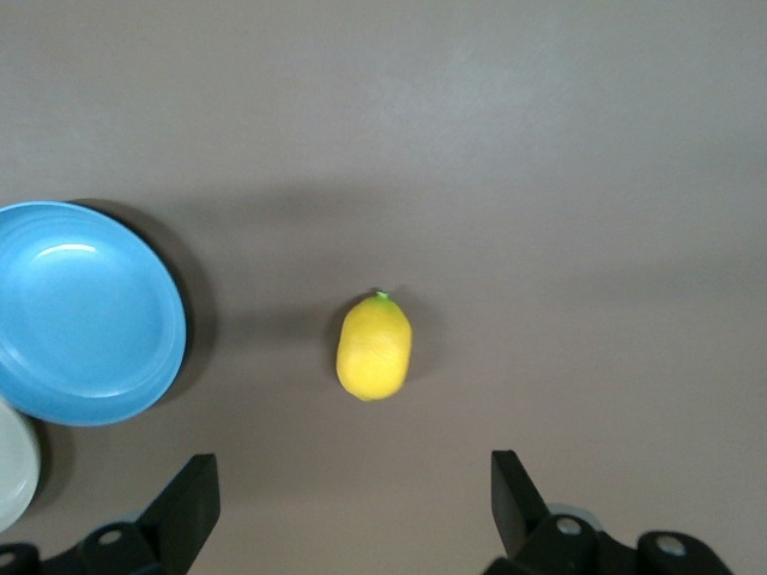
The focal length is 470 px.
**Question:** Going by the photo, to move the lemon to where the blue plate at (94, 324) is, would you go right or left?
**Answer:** Left

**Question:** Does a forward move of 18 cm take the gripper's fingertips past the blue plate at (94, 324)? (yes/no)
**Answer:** No

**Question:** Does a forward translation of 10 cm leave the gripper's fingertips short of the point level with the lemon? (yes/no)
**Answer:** Yes

